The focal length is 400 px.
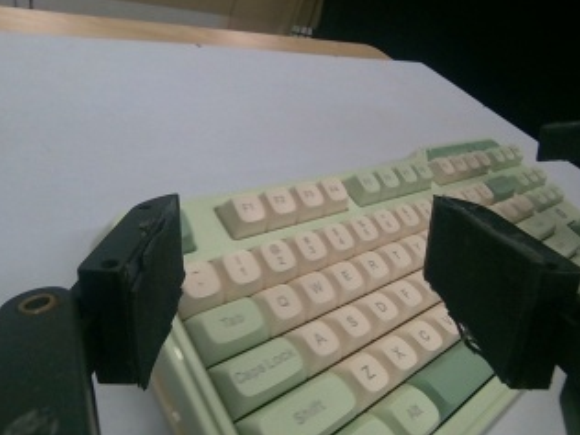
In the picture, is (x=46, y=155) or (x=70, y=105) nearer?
(x=46, y=155)

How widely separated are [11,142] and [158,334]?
188mm

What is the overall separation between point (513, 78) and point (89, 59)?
3.358 ft

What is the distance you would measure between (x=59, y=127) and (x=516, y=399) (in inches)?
11.33

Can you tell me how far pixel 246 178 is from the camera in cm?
26.0

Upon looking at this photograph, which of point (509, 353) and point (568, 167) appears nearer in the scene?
point (509, 353)

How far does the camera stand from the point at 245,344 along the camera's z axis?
138mm

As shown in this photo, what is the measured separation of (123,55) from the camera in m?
0.321

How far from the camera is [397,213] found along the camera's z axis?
22.4 centimetres

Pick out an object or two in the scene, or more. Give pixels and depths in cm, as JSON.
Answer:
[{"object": "keyboard", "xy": [353, 300], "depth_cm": 17.7}]

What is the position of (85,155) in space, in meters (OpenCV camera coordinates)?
(-0.117, -0.036, 0.220)

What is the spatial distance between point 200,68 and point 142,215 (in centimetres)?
30.2

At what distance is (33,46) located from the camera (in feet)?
0.926

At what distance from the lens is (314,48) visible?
55.9 cm

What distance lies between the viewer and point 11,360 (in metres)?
0.052

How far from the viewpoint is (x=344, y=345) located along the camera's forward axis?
0.507 ft

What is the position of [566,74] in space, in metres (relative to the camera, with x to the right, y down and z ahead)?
(0.609, -0.317, 0.918)

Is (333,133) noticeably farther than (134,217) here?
Yes
